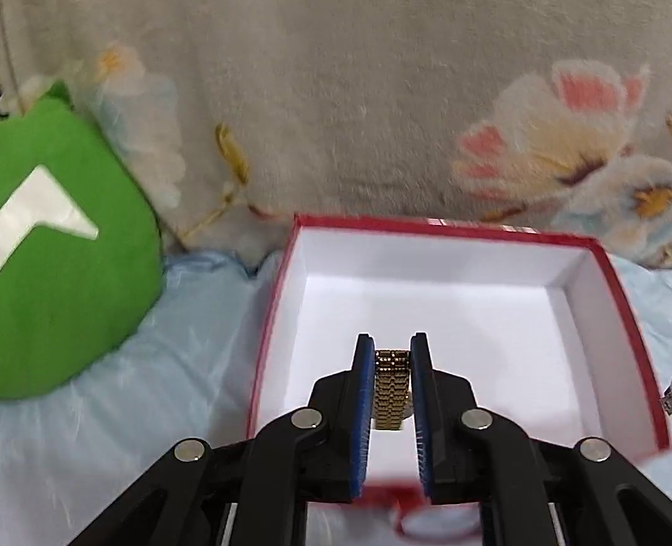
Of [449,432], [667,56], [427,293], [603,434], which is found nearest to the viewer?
[449,432]

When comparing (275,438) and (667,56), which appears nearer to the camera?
(275,438)

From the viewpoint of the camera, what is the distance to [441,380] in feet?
0.30

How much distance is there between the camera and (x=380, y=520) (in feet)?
0.88

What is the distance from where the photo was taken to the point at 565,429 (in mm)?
307

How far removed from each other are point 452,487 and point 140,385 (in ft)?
1.19

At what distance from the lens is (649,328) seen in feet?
1.18

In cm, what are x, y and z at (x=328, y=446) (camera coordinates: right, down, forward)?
(-0.3, 3.8, 7.8)

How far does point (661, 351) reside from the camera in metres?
0.34

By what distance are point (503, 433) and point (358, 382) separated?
0.04m

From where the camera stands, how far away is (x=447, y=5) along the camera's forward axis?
0.23 meters

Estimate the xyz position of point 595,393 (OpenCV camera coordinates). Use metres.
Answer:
(0.266, 0.134, 0.325)

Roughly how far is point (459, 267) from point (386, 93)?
20.3 cm

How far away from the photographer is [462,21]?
0.24m

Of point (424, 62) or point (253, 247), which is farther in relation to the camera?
point (253, 247)

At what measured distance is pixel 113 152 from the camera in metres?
0.36

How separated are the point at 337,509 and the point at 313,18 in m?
0.39

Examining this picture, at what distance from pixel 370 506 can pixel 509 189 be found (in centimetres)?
33.2

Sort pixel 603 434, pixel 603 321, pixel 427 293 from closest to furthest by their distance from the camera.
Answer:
pixel 603 434 → pixel 603 321 → pixel 427 293

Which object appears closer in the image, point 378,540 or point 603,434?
point 378,540

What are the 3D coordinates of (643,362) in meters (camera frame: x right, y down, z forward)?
(0.268, 0.087, 0.256)

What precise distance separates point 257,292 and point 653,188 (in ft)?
1.51

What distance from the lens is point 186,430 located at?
314 mm
